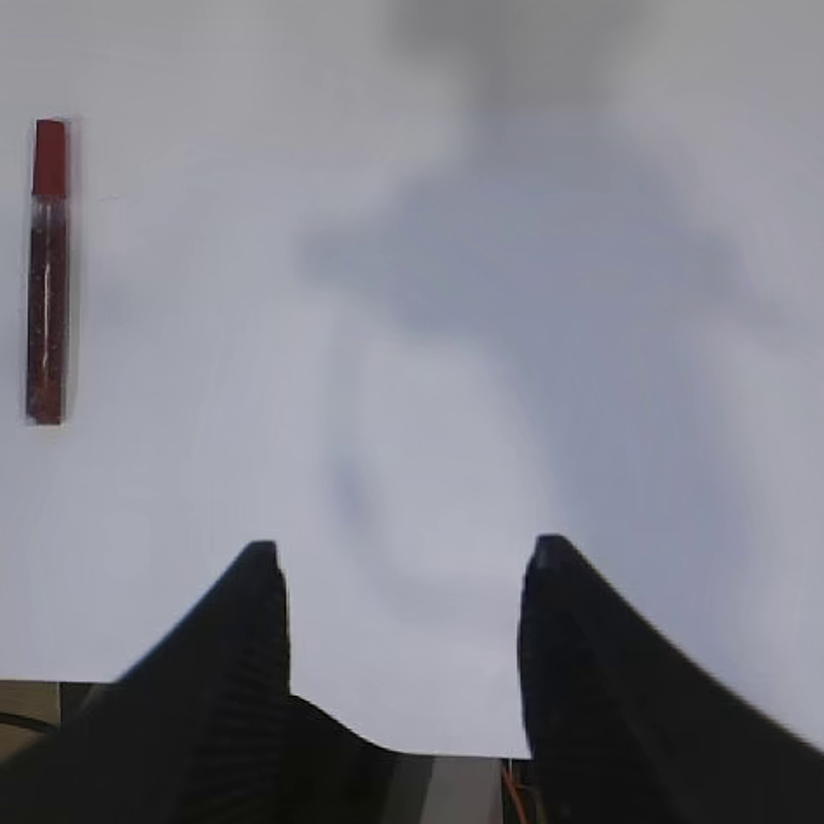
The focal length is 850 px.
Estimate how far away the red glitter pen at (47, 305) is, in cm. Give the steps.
Physical size ~ 13.0 cm
Opposite edges: (46, 424), (51, 120)
Size in the image = sqrt((51 - 46)**2 + (424 - 120)**2) = 304 px
Depth = focal length * physical size / size in the image = 850 * 13.0 / 304 = 36.3 cm
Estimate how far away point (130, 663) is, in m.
0.368
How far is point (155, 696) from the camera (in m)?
0.079
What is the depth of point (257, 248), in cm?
36.4
